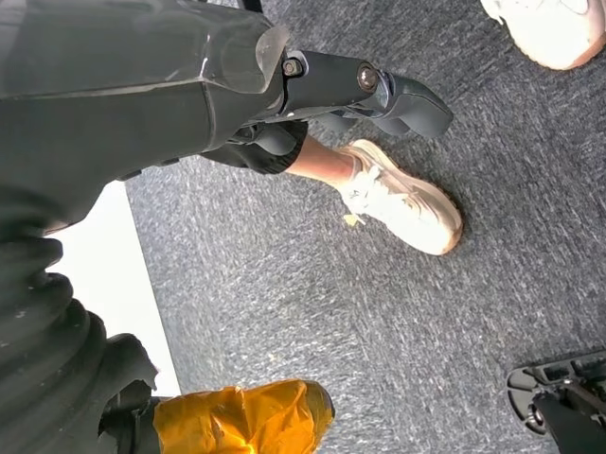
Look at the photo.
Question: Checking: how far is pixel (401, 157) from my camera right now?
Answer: Depth: 65.7 cm.

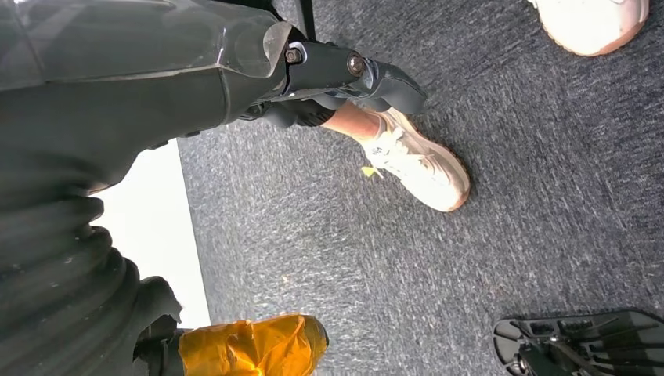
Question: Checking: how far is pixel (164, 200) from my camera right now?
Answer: Depth: 123.2 cm.

